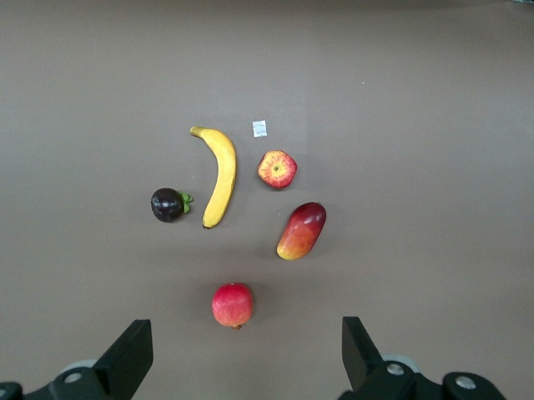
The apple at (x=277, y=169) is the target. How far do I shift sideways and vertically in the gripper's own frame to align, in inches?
The in-plane displacement from the gripper axis to the apple at (x=277, y=169) amounts to 0.9 inches to the right and 3.4 inches up.
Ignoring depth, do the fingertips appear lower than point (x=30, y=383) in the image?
No.
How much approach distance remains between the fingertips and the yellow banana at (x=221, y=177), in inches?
The yellow banana at (x=221, y=177): 17.0 inches.
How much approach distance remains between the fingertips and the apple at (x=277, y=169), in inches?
The apple at (x=277, y=169): 16.1 inches.
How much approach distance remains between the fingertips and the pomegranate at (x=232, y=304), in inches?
The pomegranate at (x=232, y=304): 16.1 inches.
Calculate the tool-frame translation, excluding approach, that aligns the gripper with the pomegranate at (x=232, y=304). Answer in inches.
The alignment correction needed for the pomegranate at (x=232, y=304) in the gripper frame is 2.3 inches to the left and 6.2 inches down.
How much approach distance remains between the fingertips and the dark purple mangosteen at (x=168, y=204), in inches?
The dark purple mangosteen at (x=168, y=204): 16.2 inches.
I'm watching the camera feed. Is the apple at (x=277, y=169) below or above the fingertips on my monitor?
In the picture, the apple at (x=277, y=169) is above the fingertips.
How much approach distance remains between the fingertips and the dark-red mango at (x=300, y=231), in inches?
The dark-red mango at (x=300, y=231): 16.4 inches.
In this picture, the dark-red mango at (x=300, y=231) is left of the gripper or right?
It's right for the dark-red mango at (x=300, y=231).
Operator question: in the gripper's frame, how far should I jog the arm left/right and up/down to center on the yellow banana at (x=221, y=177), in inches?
Go 3.1 inches to the left and 2.9 inches up.
